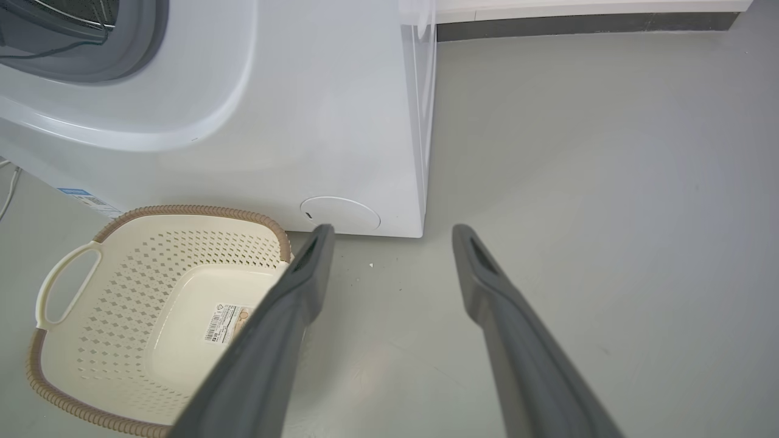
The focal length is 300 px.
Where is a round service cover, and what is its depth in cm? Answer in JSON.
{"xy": [340, 213], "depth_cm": 41.0}
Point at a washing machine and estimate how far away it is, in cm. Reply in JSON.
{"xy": [341, 121], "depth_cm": 26.6}
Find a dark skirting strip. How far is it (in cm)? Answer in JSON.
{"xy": [579, 25], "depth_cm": 68.4}
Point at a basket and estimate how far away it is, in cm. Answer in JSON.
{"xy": [201, 210], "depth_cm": 38.8}
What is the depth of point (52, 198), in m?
0.68
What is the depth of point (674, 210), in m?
0.45
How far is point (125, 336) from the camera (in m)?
0.42
